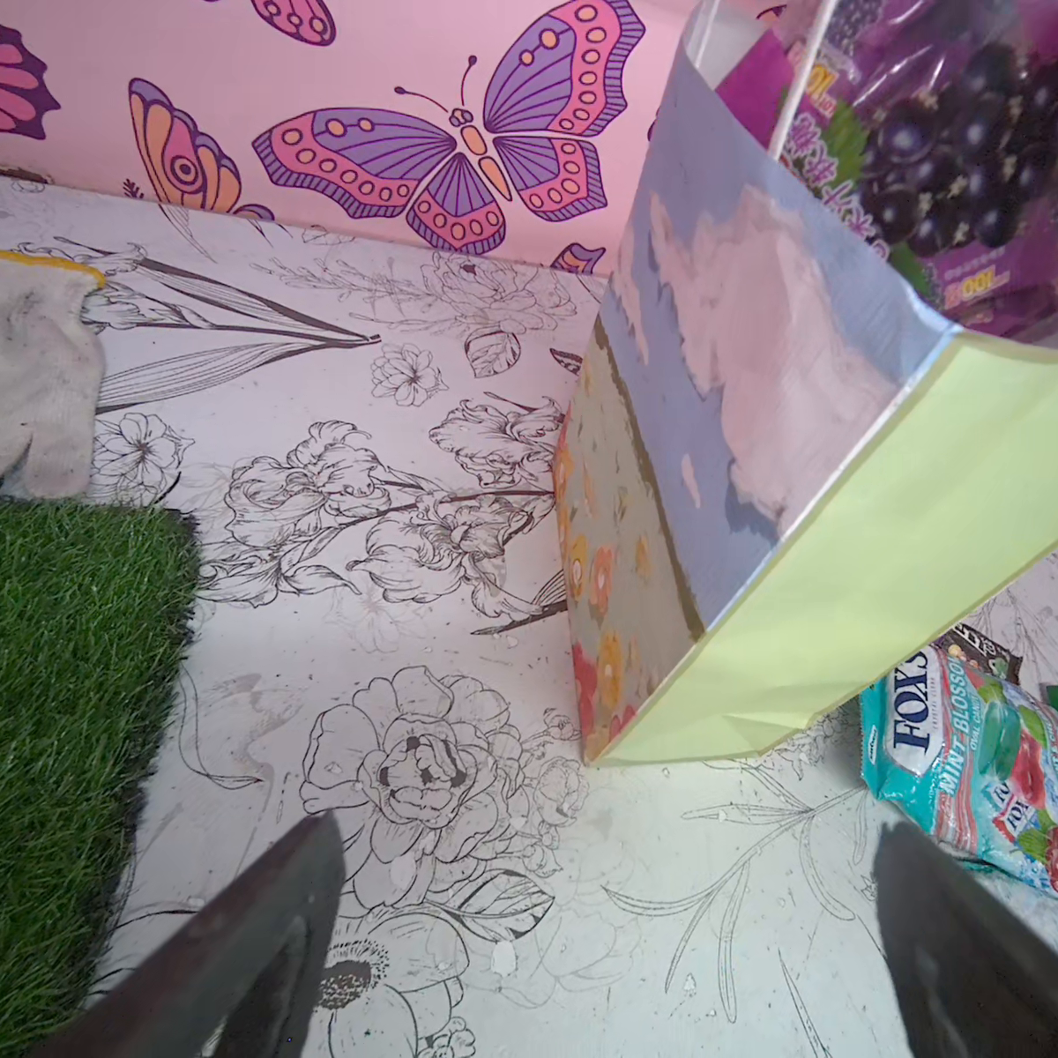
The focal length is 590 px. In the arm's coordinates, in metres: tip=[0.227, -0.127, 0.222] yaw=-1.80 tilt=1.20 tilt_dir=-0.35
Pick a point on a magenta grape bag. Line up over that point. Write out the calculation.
Magenta grape bag: pixel (966, 156)
Going straight down, the gripper lands at: (454, 986)
Error right in the picture ≈ 0.092 m
Error up in the picture ≈ 0.169 m
Picture right, in the arm's axes = (cos(yaw), sin(yaw)) = (cos(-1.80), sin(-1.80)) = (-0.227, -0.974)
Picture up, in the arm's axes = (-sin(yaw), cos(yaw)) = (0.974, -0.227)
Move = error right × picture right + error up × picture up = 0.092 × (-0.227, -0.974) + 0.169 × (0.974, -0.227) = (0.144, -0.128) m
Goal = tip + move = (0.227, -0.127) + (0.144, -0.128) = (0.371, -0.255) m
Distance to move = √(0.144² + (-0.128)²) = 0.193 m
Lined up before moving (within 0.02 m)? 0.193 ≥ 0.02, so no
